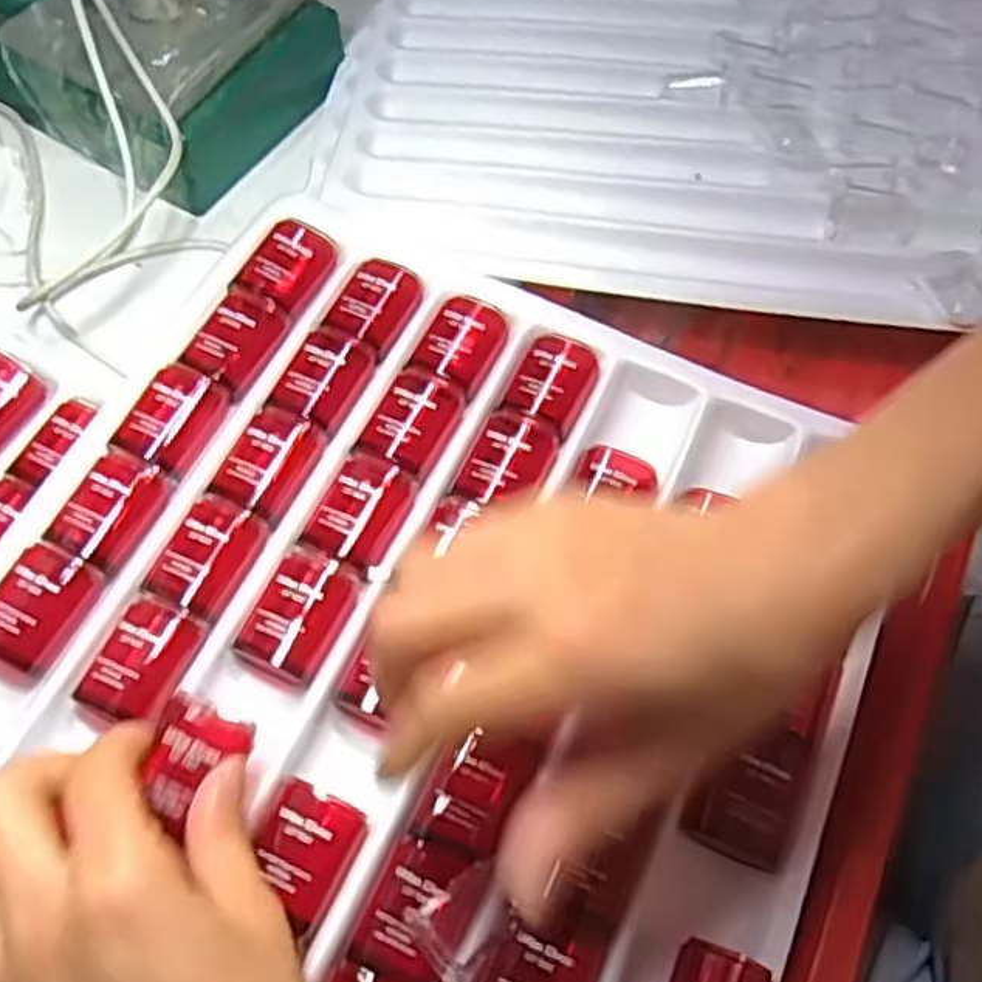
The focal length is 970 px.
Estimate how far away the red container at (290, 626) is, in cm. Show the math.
Edge pixels: (332, 558), (263, 674)
Real span ≈ 4.8 cm
Span in the image = √((332 − 263)² + (674 − 558)²) = 135 px
Distance from the camera = focal length × real span ÷ span in the image = 970 × 4.8 ÷ 135 = 34.5 cm
